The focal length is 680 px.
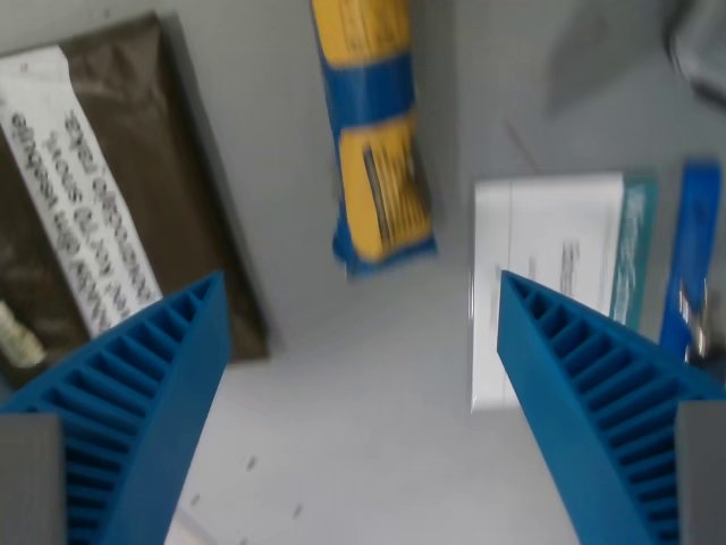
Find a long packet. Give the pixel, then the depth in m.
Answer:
[372,136], 0.239 m

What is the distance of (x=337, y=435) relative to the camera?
32.8cm

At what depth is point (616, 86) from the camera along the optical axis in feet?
0.862

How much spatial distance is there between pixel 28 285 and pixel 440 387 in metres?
0.183

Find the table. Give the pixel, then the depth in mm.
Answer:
[374,432], 327 mm

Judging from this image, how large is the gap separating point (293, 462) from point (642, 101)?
0.223 metres

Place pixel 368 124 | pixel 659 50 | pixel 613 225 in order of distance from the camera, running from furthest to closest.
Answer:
pixel 613 225 > pixel 659 50 > pixel 368 124

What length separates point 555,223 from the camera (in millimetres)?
285

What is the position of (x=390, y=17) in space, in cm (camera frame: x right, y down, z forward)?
(0.8, -8.6, 22.5)

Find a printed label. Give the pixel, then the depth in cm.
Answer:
[108,193], 27.6 cm

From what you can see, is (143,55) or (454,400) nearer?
(143,55)

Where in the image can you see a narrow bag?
[692,254]

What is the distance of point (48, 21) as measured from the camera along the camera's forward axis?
25.5 cm

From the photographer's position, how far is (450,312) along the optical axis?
11.88 inches

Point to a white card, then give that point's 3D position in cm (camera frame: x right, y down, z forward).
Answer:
(557, 273), at (8.1, -0.3, 29.3)

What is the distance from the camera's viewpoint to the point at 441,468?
0.335m

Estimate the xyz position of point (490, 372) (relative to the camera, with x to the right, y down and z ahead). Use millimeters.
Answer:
(57, 43, 313)

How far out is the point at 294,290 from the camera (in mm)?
298

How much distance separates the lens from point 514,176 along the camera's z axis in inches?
10.91

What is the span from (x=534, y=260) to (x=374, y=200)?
0.083m

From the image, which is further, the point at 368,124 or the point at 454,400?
the point at 454,400

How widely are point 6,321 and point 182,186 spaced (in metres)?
0.093
